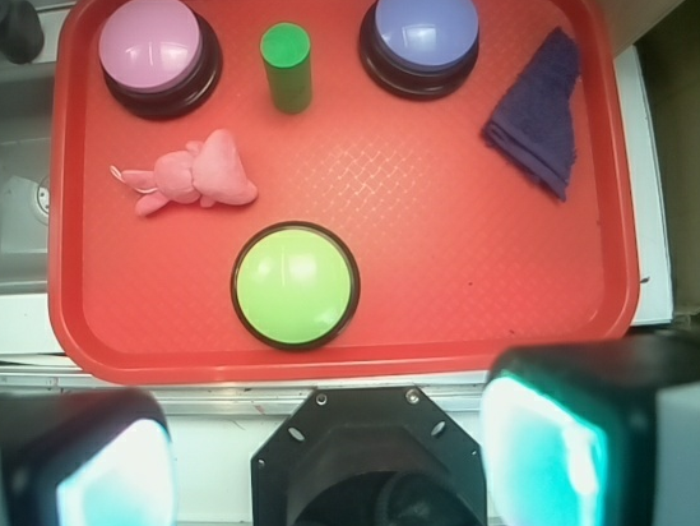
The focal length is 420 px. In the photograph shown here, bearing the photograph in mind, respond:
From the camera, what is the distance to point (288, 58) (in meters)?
0.272

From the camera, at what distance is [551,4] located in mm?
353

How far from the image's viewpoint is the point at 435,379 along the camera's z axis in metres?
0.315

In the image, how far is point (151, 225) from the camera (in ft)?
1.022

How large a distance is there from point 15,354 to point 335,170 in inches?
11.39

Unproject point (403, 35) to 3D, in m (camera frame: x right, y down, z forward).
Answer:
(0.040, -0.167, 0.305)

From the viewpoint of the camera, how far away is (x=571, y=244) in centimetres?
33.5

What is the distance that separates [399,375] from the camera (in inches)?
12.31

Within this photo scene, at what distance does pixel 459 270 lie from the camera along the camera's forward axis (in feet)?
1.073

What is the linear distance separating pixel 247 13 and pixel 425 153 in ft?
0.602

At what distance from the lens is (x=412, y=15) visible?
0.999 ft

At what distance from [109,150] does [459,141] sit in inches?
10.84

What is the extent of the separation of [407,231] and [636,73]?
10.18 inches

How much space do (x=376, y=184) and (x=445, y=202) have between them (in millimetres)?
55

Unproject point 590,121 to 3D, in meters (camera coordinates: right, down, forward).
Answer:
(0.199, -0.116, 0.344)

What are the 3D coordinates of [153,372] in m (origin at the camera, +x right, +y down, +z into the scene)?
(-0.140, 0.078, 0.290)

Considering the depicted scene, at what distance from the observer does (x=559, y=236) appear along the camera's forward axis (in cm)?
33.5

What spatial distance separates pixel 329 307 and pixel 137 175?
17.7 centimetres
